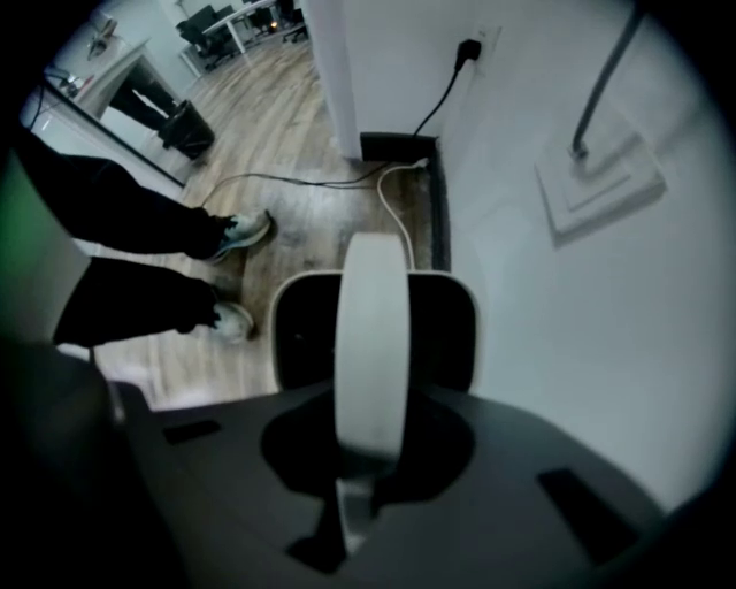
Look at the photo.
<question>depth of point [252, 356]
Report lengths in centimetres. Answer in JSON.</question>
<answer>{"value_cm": 41.5}</answer>
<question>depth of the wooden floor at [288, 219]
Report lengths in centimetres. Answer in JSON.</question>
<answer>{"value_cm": 45.0}</answer>
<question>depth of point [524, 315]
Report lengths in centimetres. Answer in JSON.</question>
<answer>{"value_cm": 12.7}</answer>
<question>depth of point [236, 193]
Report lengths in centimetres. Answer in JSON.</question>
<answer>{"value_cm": 48.0}</answer>
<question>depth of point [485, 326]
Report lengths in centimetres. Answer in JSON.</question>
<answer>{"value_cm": 18.9}</answer>
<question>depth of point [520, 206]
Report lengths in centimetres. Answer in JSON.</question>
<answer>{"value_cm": 12.9}</answer>
